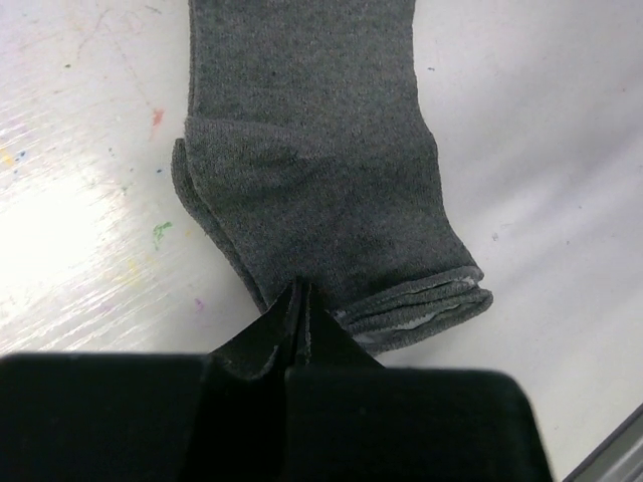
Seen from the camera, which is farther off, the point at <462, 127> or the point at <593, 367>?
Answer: The point at <593, 367> is more distant.
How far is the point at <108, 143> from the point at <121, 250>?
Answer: Just about 37 millimeters.
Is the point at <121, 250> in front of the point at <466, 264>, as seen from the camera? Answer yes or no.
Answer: Yes.
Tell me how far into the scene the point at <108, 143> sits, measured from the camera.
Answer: 132 millimeters or so.
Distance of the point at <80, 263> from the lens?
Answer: I'd say 132 millimeters.
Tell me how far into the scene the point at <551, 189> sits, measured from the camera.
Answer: Approximately 190 millimeters.
